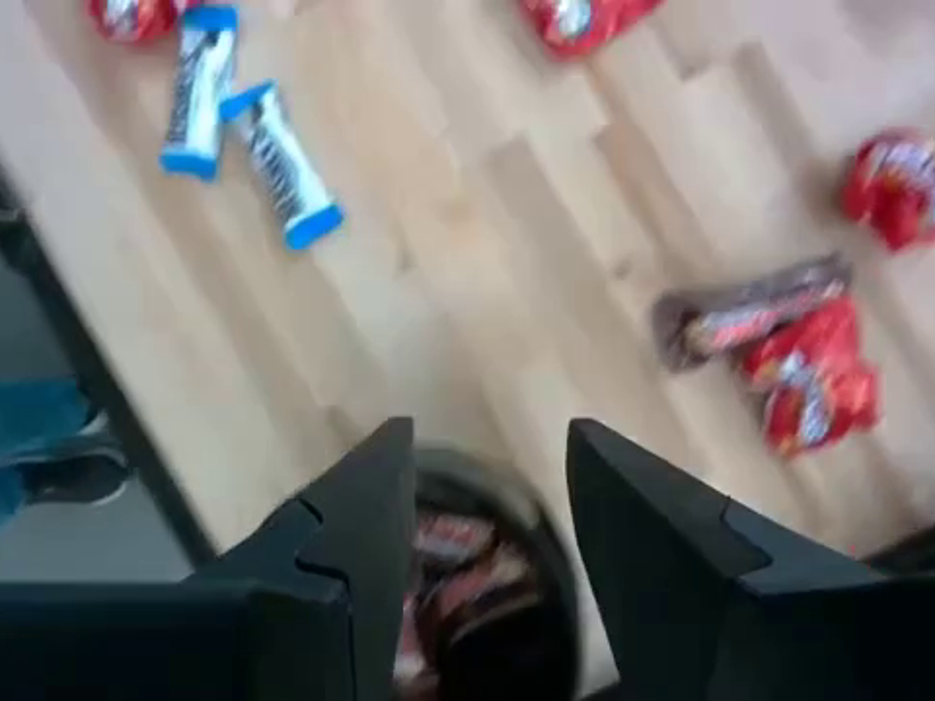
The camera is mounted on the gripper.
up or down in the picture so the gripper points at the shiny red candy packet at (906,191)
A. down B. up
B
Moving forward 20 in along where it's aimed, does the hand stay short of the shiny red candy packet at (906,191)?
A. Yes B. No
B
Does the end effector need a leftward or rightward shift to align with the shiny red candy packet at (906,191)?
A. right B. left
A
